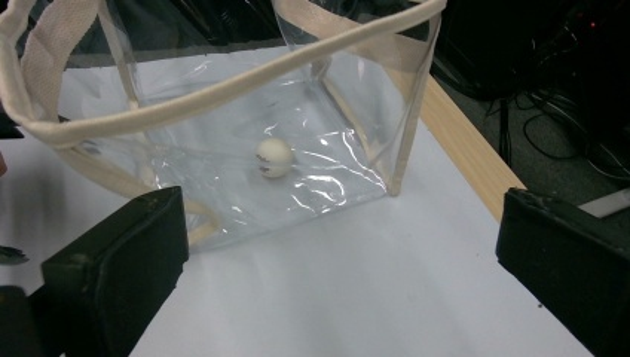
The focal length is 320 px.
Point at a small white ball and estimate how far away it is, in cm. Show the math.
Pixel: (274, 153)
Endpoints: (261, 161), (292, 152)
Apparent size = sqrt((292 - 261)^2 + (161 - 152)^2) = 32 px
Physical size ≈ 3.7 cm
Depth = focal length * physical size / apparent size = 320 * 3.7 / 32 = 37.0 cm
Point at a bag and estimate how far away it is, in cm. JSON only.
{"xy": [272, 127], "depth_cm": 38.4}
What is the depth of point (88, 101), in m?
0.361
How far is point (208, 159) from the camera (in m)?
0.343
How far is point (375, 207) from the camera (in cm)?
34.3
